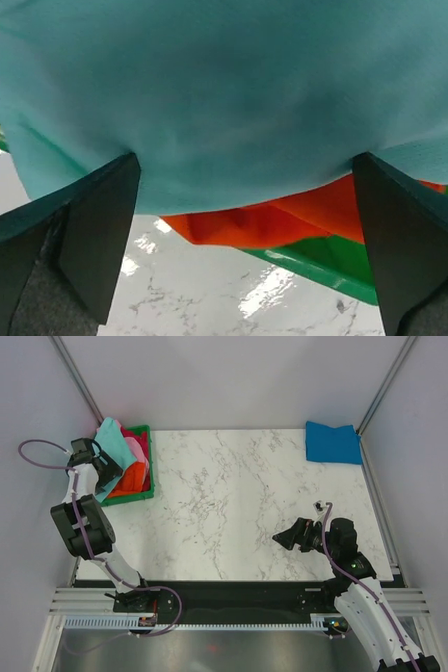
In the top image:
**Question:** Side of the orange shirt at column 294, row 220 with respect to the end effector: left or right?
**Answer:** Right

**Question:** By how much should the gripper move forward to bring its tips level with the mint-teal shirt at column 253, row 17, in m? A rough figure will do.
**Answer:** About 0.02 m

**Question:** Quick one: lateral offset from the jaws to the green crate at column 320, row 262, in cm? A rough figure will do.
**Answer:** Right by 4 cm

